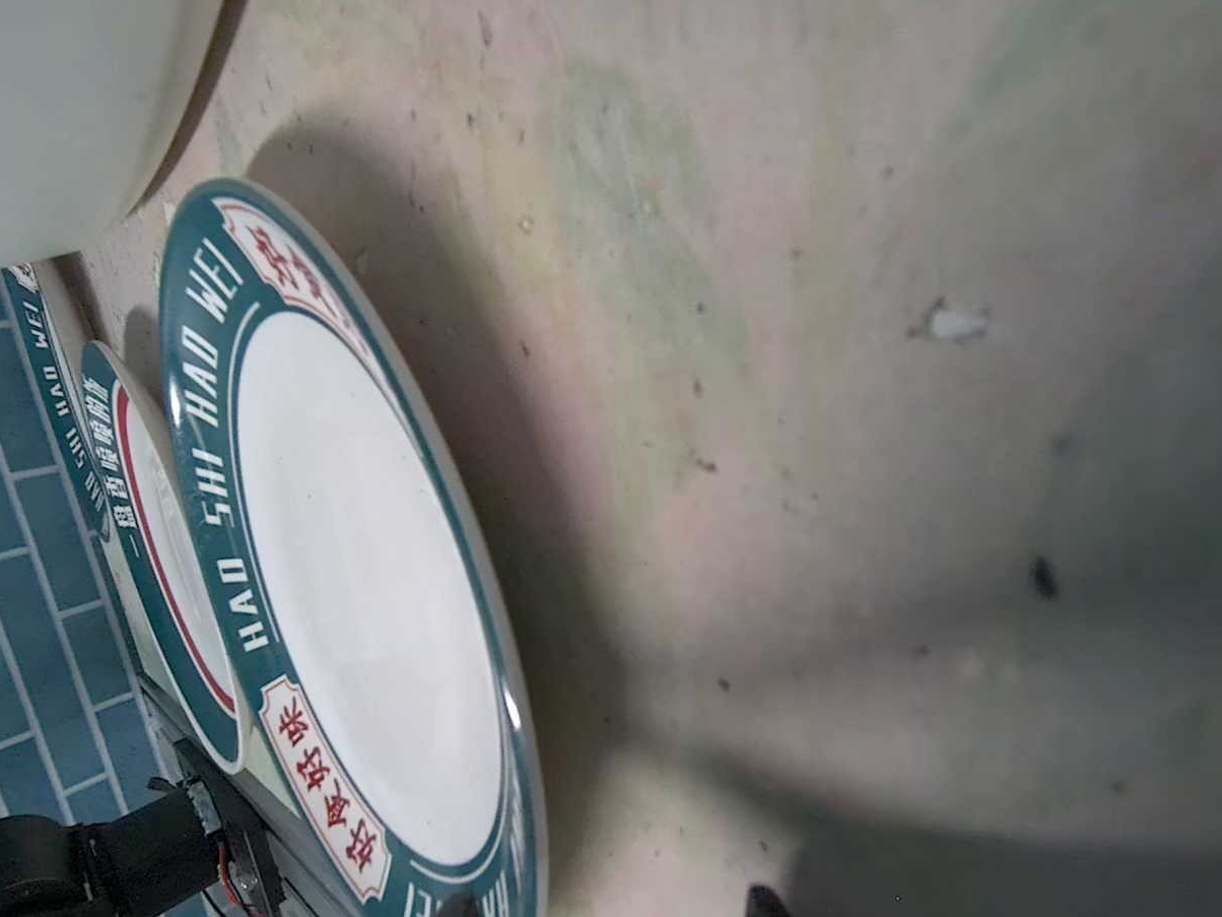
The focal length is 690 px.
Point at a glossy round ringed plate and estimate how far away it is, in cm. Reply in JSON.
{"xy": [166, 578], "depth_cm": 35.4}
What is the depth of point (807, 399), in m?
0.073
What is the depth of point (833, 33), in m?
0.061
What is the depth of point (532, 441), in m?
0.109
